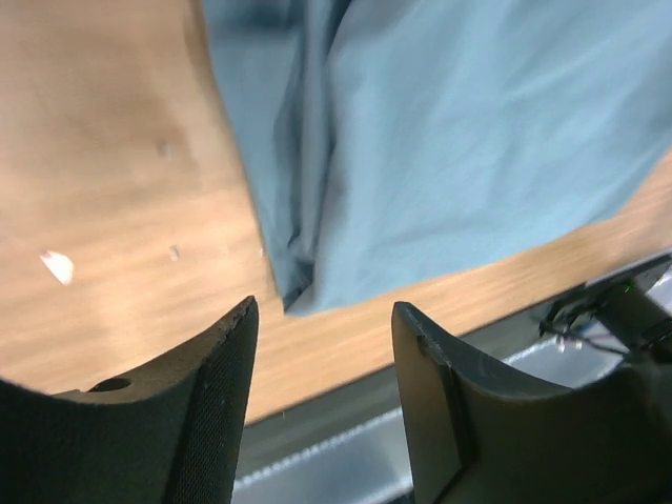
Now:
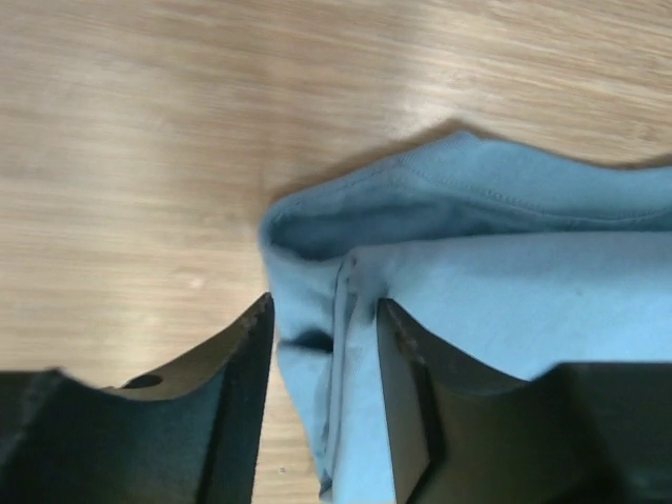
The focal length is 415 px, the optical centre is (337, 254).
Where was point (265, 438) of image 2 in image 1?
[105, 180]
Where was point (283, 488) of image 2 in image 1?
[194, 278]
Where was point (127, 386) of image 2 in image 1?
on the gripper
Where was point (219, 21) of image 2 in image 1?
out of view
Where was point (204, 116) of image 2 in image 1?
out of view
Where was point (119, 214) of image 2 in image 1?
out of view
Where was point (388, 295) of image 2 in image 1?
moved
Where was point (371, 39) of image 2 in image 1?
out of view
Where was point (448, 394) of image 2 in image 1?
on the gripper
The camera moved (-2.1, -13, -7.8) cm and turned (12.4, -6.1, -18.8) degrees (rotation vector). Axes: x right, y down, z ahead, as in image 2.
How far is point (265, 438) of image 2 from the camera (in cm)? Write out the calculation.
In image 1: (105, 180)
Lens distortion: small
Corrected for the turn = (105, 180) rotated by (-12.4, 6.1, 18.8) degrees = (184, 212)
Disparity in y = 212 - 438 = -226 px
Pixels from centre = 212 - 254 = -42 px
Depth = (focal length * move down - pixels from centre * move ahead) / disparity = (415 * (-13) - (-42) * (-7.8)) / (-226) = (-5395 - 327.6) / (-226) = -5722.6 / (-226) = 25.3 cm
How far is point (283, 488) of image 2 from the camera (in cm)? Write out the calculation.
In image 1: (194, 278)
Lens distortion: small
Corrected for the turn = (194, 278) rotated by (-12.4, 6.1, 18.8) degrees = (224, 326)
Disparity in y = 326 - 488 = -162 px
Pixels from centre = 326 - 254 = 72 px
Depth = (focal length * move down - pixels from centre * move ahead) / disparity = (415 * (-13) - 72 * (-7.8)) / (-162) = (-5395 - (-561.6)) / (-162) = -4833.4 / (-162) = 29.8 cm
